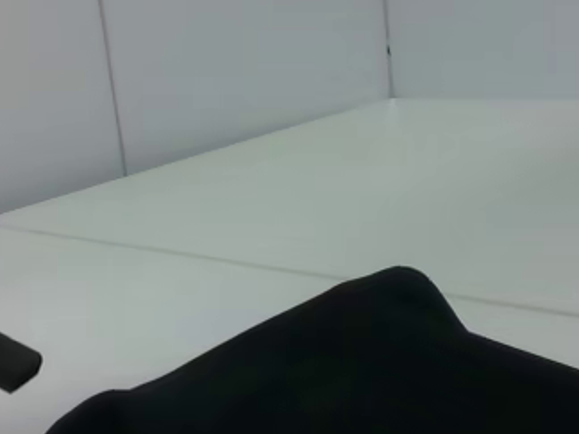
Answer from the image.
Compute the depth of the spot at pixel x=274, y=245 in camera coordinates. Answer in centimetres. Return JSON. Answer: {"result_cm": 74.9}
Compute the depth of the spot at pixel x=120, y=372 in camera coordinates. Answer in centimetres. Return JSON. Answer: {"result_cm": 54.3}
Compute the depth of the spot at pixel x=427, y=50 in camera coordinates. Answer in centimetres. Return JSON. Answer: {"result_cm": 129.5}
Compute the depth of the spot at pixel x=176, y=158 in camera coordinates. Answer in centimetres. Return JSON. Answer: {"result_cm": 113.6}
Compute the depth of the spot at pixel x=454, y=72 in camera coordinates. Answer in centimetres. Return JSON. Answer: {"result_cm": 127.8}
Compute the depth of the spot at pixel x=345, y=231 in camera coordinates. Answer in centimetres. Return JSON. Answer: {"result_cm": 76.6}
